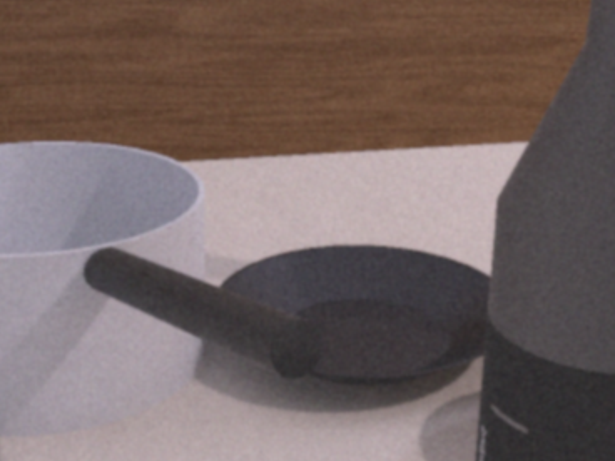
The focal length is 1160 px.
Is it more than 31cm from the camera to the spot at pixel x=278, y=273? Answer: Yes.
Is it more than 36cm from the camera to the plate at x=376, y=308? Answer: Yes.
Is it more than 30cm from the camera to the pot at x=50, y=308? Answer: Yes.
Is it more than 200cm from the camera to the spot at pixel x=106, y=52? Answer: Yes.
Is it more than 20cm from the camera to the spot at pixel x=122, y=308? Answer: Yes.
Is it more than 37cm from the camera to the spot at pixel x=465, y=301? Answer: Yes.
